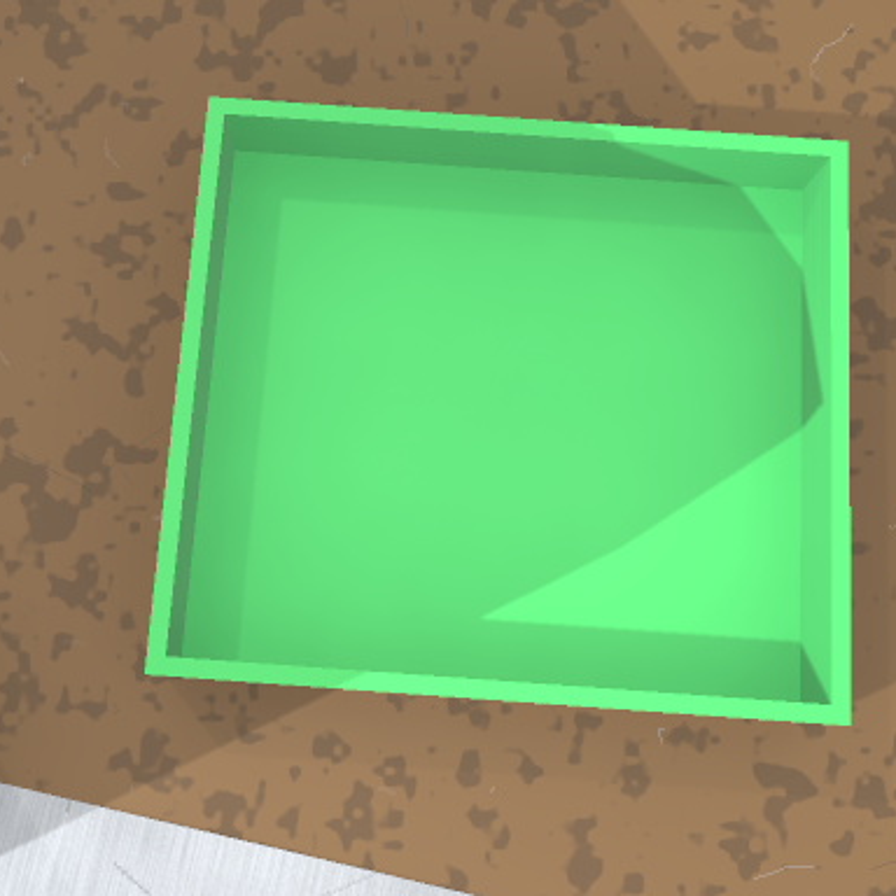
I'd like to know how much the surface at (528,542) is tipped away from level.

0 degrees

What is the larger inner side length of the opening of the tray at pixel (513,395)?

13.3 cm

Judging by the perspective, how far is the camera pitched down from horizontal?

78 degrees

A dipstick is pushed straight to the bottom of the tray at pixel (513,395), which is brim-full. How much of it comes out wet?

1.8 cm

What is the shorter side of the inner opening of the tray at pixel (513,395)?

11.7 cm

